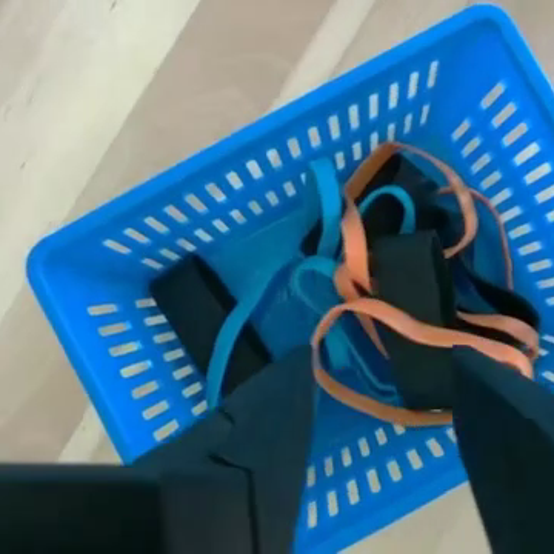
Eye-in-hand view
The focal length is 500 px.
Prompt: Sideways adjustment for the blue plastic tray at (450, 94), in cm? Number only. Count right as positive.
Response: +2.9

